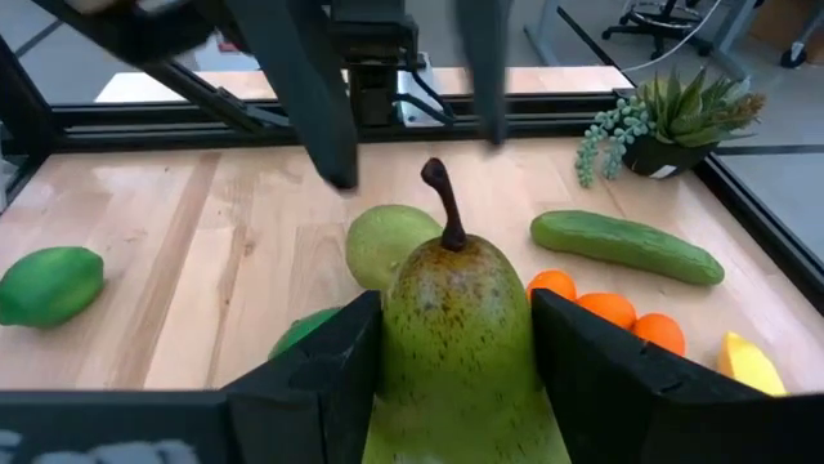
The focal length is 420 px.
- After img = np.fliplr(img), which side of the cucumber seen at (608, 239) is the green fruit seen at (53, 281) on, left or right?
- Right
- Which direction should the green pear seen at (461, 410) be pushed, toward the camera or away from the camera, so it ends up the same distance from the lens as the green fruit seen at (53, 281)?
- Away from the camera
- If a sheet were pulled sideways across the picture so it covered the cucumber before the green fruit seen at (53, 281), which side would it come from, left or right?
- Right
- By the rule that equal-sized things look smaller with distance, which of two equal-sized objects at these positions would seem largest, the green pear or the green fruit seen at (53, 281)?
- The green pear
